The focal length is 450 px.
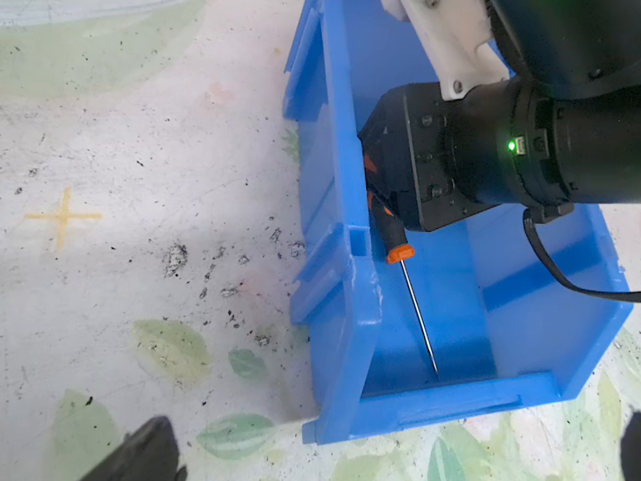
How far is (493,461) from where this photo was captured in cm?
28.3

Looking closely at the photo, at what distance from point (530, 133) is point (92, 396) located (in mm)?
231

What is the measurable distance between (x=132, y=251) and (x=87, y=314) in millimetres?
35

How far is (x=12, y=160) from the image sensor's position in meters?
0.276

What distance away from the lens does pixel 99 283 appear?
265 millimetres

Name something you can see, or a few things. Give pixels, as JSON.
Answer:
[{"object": "screwdriver", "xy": [399, 254]}, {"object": "bin", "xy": [332, 187]}]

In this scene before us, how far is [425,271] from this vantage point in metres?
0.314

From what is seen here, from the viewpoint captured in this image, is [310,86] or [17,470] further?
[310,86]

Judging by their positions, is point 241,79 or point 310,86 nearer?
point 310,86

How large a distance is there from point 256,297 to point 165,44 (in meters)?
0.177

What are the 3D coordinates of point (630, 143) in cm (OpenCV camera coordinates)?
(10.7, -3.1, 13.8)

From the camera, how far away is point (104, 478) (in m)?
0.087

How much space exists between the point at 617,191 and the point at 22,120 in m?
0.309

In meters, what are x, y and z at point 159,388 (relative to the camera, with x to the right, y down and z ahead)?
(-0.077, 0.067, 0.256)

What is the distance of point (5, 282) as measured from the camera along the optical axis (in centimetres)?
25.6

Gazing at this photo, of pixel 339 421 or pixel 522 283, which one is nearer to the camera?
pixel 339 421

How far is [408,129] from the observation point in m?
0.197

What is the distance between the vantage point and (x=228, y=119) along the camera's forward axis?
31.8 centimetres
